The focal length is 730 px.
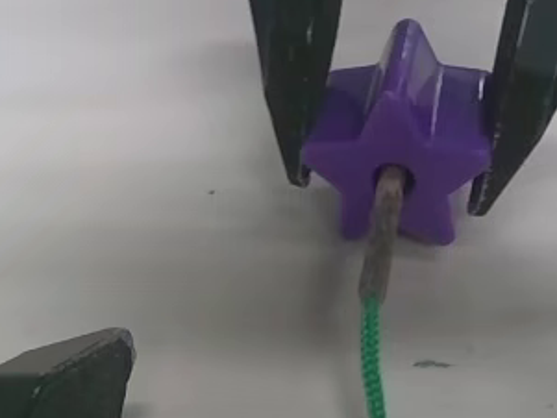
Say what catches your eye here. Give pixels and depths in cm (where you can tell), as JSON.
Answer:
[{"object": "purple star", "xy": [400, 134], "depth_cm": 11.9}, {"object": "lace", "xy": [372, 413]}]

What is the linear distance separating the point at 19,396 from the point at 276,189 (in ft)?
0.277

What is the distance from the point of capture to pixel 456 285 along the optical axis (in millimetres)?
129

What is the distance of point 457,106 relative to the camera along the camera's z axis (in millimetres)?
127

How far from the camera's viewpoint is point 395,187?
0.397ft

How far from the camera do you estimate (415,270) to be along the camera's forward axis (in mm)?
132

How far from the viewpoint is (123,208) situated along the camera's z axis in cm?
14.8

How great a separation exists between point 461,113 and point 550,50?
0.69 inches

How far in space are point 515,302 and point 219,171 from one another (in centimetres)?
6.6

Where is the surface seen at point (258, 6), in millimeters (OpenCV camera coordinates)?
(-3, -34, 127)

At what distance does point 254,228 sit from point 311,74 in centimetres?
3.2

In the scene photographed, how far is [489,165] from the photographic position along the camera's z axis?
0.400 feet

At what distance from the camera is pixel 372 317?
114 mm

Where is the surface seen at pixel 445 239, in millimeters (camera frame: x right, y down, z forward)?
(31, 6, 134)

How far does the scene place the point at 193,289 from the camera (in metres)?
0.131

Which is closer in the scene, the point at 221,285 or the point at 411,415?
the point at 411,415
